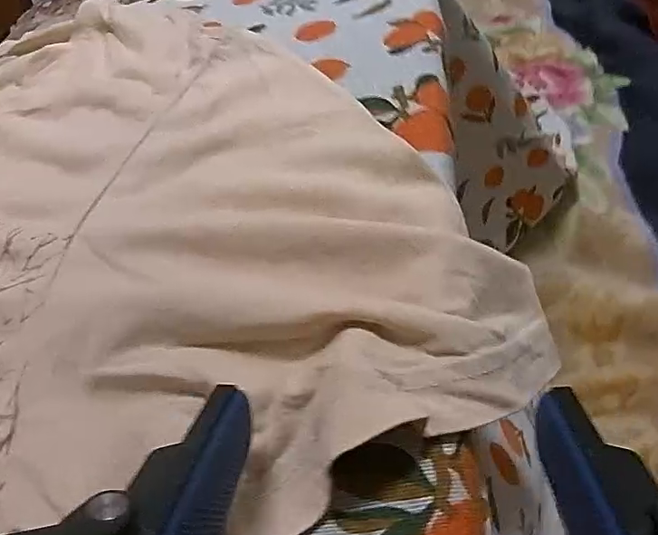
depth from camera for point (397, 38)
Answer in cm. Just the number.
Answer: 26.2
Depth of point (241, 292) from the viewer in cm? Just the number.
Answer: 18.2
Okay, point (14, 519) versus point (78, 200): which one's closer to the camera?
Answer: point (14, 519)
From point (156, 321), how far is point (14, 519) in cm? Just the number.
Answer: 8.4
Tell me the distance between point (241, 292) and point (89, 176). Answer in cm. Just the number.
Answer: 11.5
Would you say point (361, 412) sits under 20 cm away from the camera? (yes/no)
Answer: yes
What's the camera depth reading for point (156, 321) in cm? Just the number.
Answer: 18.2
